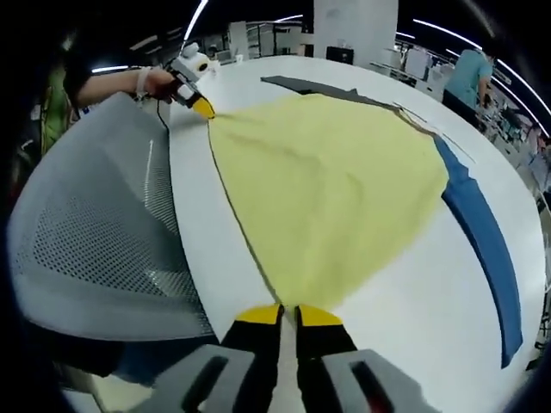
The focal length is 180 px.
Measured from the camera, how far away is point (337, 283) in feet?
0.403

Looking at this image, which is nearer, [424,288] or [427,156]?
[424,288]

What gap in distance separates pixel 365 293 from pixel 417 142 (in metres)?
0.280

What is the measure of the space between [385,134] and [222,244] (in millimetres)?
283

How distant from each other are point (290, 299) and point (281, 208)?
80 mm

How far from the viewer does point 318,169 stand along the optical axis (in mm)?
191

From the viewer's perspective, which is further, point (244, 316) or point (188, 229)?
point (188, 229)

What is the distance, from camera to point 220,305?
0.381ft

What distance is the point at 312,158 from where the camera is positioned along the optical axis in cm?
20.3

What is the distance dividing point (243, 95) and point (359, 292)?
475mm

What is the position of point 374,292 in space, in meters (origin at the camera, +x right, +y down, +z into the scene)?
(0.067, 0.055, 0.117)

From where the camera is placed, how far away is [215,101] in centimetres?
37.1

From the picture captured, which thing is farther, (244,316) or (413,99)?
(413,99)

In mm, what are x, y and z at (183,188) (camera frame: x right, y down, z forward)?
(-120, -37, 187)

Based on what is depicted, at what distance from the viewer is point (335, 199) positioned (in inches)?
6.56

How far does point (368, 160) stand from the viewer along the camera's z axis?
201mm

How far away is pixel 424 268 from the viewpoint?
123mm
